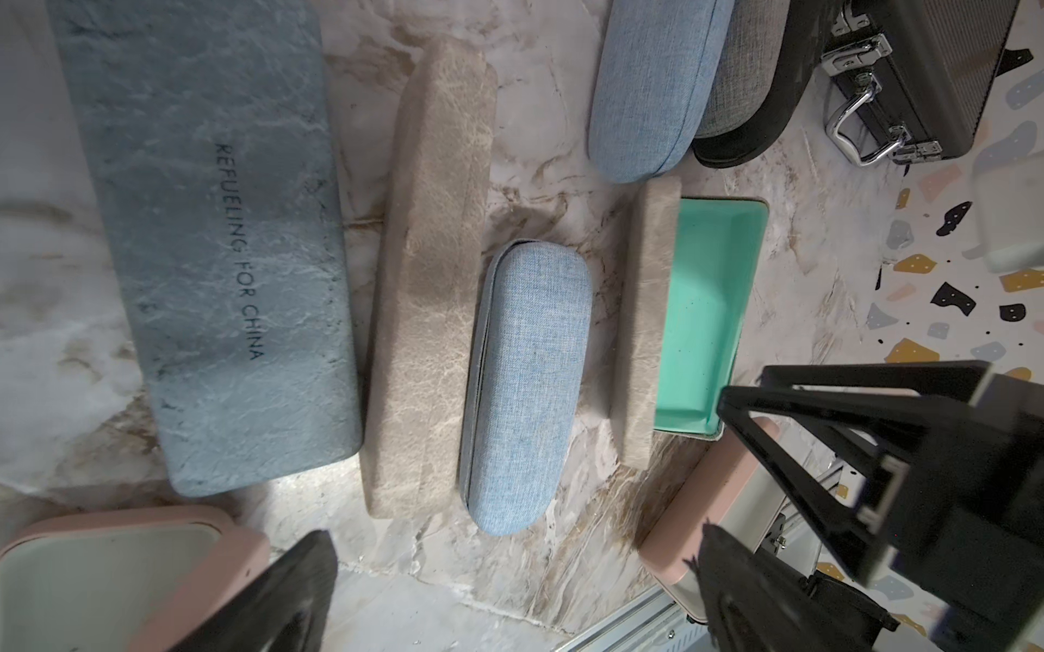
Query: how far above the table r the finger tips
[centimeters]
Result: 12.1
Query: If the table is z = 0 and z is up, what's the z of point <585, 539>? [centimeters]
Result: 0.0
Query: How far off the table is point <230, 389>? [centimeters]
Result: 3.3
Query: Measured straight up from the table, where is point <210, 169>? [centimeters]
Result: 3.3
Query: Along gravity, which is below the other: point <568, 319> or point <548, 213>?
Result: point <548, 213>
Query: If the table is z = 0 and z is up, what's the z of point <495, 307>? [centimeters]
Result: 2.3
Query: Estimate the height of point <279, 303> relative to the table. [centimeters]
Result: 3.4
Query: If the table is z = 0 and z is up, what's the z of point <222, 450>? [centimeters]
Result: 3.3
